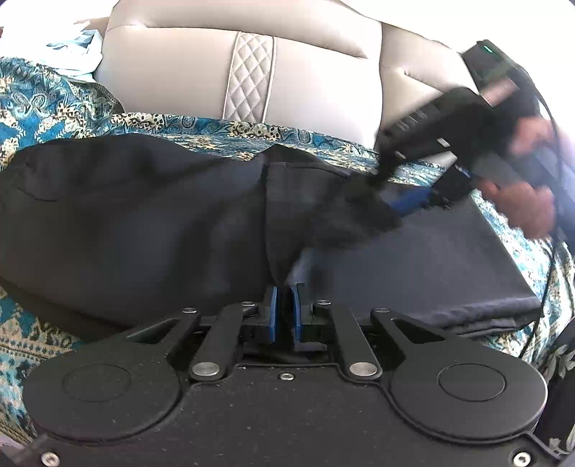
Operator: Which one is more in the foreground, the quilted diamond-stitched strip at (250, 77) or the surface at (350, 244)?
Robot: It's the surface at (350, 244).
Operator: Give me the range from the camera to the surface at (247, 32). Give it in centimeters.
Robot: Roughly 47.5 centimeters.
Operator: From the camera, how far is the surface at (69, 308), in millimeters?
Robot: Depth: 111 millimeters.
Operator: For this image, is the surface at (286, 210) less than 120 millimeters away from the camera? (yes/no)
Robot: no
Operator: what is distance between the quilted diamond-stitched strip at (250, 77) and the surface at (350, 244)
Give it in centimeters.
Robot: I'd say 42.9 centimeters.
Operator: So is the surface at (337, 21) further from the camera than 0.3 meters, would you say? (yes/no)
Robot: yes
